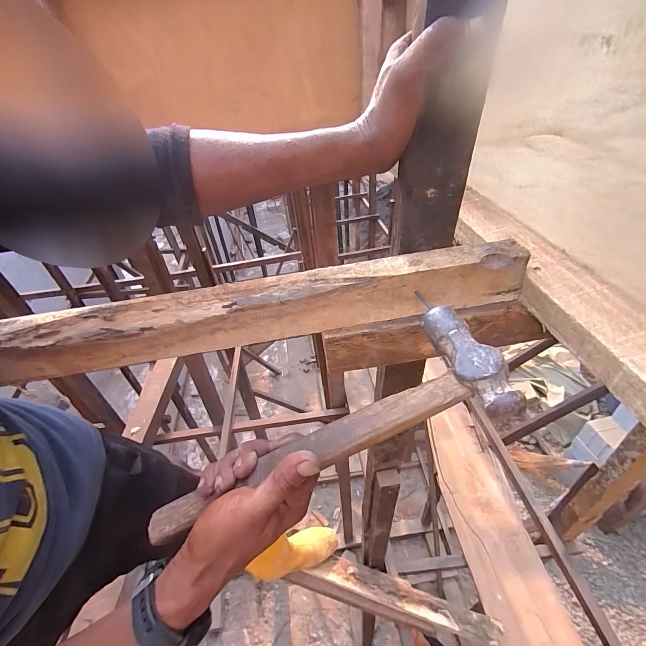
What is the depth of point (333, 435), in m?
0.259
